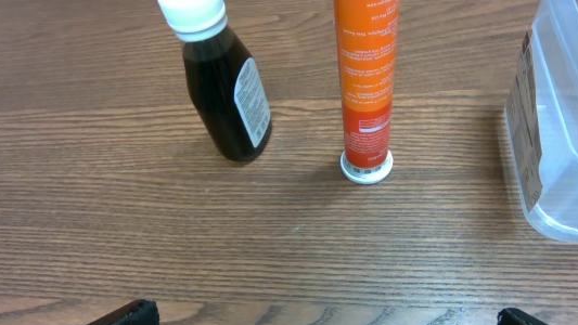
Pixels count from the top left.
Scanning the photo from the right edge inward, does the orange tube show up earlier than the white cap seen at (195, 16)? yes
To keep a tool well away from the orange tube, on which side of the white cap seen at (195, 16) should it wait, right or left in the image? left
